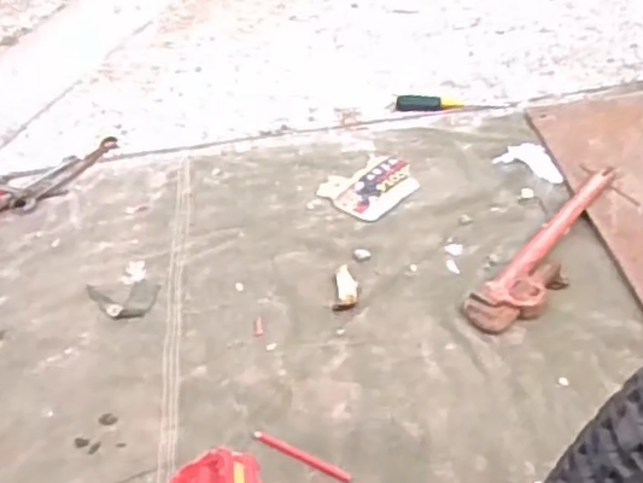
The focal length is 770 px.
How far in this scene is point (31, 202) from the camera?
4.423 ft

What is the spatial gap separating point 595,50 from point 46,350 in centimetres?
122.4

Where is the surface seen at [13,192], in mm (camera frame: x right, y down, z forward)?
(-546, -87, 1361)

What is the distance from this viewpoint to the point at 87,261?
4.073 feet

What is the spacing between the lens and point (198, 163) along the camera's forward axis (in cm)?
143.2

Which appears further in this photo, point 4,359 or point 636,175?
point 636,175

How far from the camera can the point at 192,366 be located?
1.08 meters

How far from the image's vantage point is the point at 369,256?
1.21 m

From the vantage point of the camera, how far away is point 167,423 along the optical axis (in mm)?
1011

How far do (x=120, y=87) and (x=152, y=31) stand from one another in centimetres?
24.1

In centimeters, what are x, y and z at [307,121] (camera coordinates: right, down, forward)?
(-2.9, -23.6, 152.6)

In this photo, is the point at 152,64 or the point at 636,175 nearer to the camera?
the point at 636,175

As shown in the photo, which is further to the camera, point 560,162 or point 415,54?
point 415,54

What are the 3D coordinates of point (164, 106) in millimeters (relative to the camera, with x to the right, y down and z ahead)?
(-324, -278, 1594)

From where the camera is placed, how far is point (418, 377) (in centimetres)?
103.6

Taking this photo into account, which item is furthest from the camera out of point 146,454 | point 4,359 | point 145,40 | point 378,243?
point 145,40

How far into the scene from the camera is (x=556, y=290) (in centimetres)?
112.2

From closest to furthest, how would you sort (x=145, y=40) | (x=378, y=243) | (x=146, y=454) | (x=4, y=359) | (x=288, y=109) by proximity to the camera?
(x=146, y=454) < (x=4, y=359) < (x=378, y=243) < (x=288, y=109) < (x=145, y=40)

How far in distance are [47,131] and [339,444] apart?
0.92 m

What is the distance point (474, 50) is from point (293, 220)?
652mm

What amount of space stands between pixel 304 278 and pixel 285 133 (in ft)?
1.33

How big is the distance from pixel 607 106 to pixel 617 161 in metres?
0.16

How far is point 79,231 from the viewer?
129.4 cm
